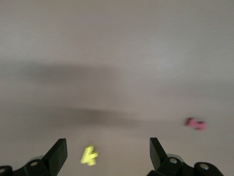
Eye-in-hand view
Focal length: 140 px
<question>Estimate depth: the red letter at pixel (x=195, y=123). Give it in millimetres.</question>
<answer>263</answer>
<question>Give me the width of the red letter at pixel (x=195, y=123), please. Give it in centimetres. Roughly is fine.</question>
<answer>2</answer>
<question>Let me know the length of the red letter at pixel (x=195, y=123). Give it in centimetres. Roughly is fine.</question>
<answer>4</answer>
